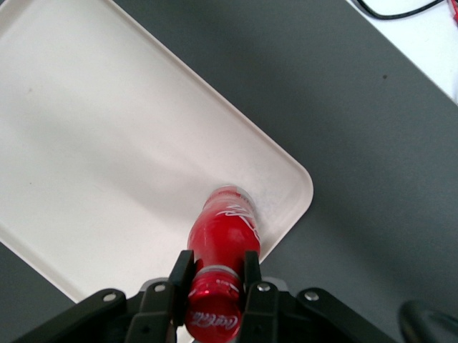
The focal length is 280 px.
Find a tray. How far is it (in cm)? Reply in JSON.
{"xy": [101, 142], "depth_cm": 29.8}
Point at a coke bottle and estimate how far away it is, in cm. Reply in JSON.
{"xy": [227, 227], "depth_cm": 16.1}
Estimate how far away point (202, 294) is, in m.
0.12
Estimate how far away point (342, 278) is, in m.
0.31
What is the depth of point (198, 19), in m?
0.30
